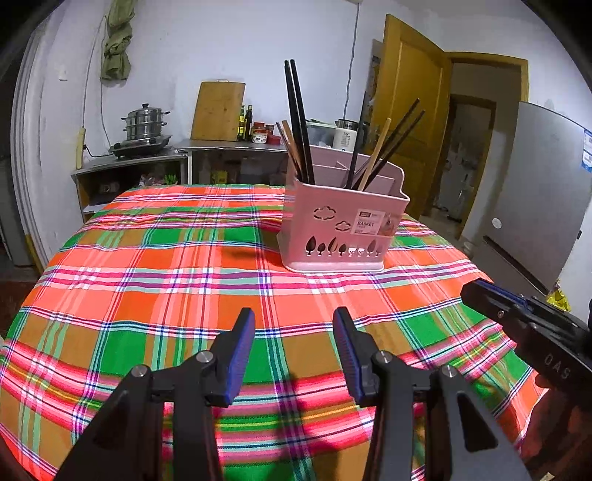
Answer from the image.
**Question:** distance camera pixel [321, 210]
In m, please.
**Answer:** It's roughly 0.240 meters from the lens.

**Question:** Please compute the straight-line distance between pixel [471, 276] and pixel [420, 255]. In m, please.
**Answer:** The distance is about 0.108 meters.

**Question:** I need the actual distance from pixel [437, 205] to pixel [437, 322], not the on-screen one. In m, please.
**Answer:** Roughly 3.686 meters in a straight line.

